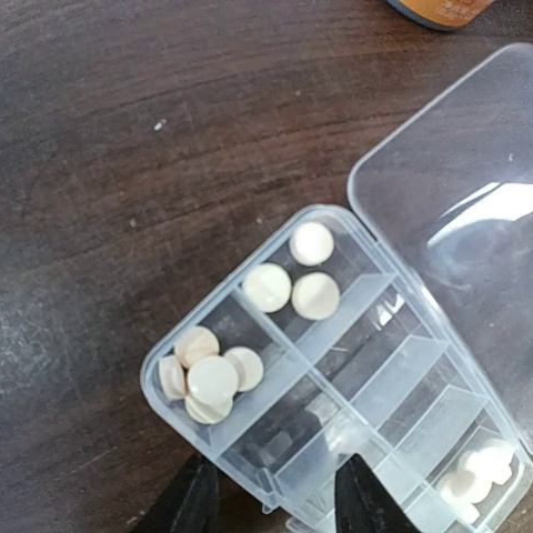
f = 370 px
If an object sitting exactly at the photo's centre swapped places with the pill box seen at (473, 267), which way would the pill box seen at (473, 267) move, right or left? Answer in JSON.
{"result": "left"}
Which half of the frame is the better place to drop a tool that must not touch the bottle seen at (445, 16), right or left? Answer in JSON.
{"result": "left"}
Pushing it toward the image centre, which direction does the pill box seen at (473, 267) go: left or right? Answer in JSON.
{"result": "left"}
